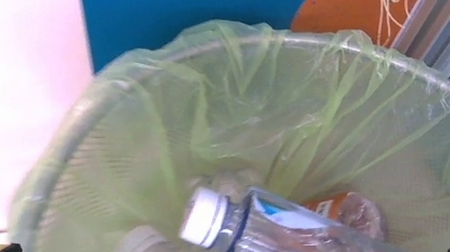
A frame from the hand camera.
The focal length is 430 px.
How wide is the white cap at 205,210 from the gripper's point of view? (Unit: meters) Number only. 0.021
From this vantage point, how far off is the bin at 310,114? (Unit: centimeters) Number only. 28.3
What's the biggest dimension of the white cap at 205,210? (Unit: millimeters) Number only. 31
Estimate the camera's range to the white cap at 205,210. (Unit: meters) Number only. 0.245
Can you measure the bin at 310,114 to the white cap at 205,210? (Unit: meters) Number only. 0.095
